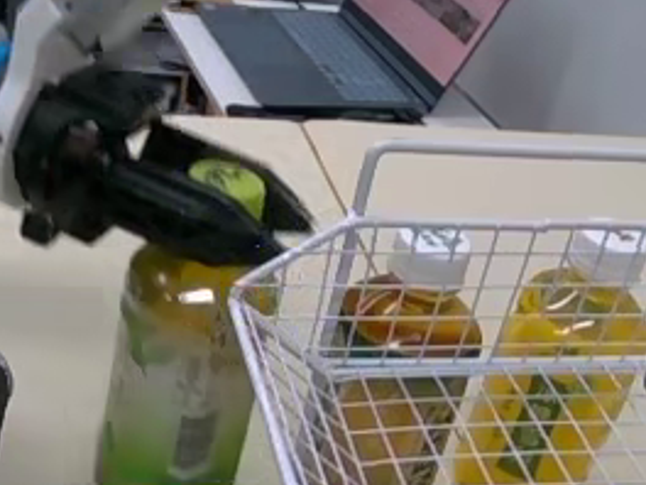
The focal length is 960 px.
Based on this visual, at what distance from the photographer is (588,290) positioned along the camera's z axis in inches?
15.99

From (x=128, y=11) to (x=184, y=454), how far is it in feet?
0.585

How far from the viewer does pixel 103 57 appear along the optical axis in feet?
1.161

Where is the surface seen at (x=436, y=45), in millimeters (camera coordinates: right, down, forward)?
(131, -231, 1154)

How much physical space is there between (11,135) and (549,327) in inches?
9.07

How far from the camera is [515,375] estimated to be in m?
0.402

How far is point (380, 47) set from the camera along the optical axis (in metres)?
1.231

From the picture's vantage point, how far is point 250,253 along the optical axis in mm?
338

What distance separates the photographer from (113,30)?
0.344m

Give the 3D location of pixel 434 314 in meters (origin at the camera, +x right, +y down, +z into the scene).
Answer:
(0.042, 0.028, 0.375)

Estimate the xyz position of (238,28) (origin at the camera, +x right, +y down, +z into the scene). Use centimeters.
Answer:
(-11.4, -27.9, 126.8)

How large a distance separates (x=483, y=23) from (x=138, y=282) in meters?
0.843

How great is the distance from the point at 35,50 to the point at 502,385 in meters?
0.233

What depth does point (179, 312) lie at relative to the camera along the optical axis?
35.0 cm

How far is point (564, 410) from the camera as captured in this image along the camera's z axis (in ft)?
1.371

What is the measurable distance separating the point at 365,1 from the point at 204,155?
97.7 centimetres

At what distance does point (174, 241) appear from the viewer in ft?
1.106

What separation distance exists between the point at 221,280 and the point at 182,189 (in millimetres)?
39
